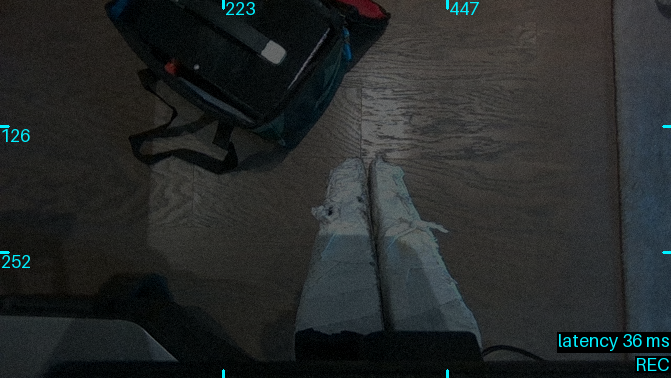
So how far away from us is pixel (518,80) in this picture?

613mm.

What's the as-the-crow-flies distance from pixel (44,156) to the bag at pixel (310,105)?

509mm.

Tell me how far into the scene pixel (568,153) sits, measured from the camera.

604mm.

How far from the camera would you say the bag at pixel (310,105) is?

537mm.

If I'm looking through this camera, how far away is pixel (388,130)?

613mm.

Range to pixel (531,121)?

608mm.

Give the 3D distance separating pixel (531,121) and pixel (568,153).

86mm.

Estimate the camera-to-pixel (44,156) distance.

626mm.

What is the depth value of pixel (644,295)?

600mm.

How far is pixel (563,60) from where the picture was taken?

614mm.

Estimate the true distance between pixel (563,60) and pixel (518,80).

92mm.

